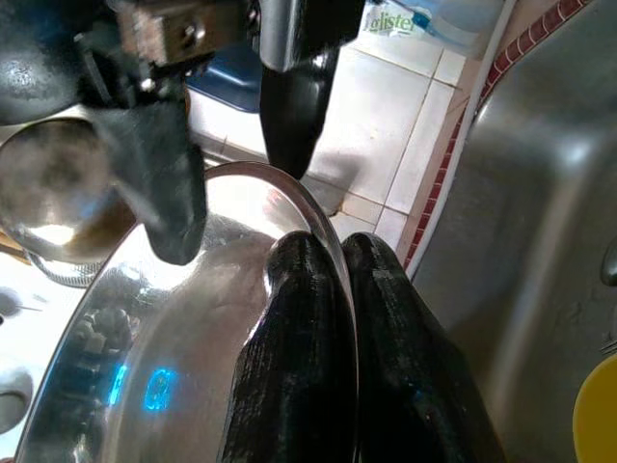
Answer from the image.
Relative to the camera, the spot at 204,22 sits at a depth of 0.080 m.
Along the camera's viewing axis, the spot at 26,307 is 0.566 m out.
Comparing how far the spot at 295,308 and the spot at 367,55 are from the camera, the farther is the spot at 367,55.
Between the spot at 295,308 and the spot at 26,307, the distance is 0.656 m.
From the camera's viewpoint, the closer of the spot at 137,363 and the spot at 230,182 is the spot at 230,182.
